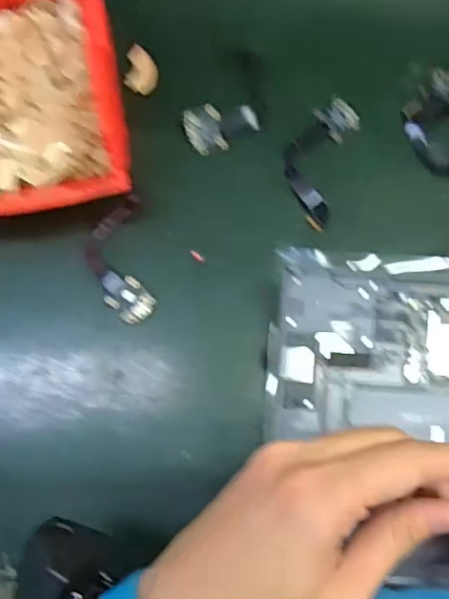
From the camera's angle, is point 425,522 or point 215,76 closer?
point 425,522

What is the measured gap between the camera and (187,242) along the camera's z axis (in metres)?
0.364

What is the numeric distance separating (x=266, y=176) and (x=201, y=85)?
0.065 m

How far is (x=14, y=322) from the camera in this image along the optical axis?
0.362m

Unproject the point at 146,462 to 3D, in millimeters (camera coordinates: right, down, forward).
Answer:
(-45, 95, 337)

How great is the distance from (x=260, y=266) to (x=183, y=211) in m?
0.057

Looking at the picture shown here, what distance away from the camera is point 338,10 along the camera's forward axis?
38.0 centimetres

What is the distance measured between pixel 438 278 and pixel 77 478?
9.20 inches

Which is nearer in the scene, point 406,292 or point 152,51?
point 406,292

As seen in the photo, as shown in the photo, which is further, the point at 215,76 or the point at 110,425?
the point at 215,76

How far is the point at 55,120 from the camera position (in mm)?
368

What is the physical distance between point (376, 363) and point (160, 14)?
240mm

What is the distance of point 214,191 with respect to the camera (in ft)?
1.216

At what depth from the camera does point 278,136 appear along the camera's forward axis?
1.215 feet

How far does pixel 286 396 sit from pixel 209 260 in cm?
9.7

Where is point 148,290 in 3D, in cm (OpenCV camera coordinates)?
(-4.3, -0.3, 35.6)

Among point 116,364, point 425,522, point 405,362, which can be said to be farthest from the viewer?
point 116,364

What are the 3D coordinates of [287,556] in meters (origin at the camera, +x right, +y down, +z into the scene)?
(0.022, 0.089, 0.191)

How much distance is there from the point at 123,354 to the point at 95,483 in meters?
0.076

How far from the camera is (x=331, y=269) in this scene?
32.6cm

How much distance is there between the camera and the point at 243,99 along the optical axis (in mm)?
374

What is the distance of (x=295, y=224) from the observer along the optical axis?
1.185ft

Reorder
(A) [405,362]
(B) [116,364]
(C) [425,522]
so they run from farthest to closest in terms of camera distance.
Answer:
(B) [116,364], (A) [405,362], (C) [425,522]
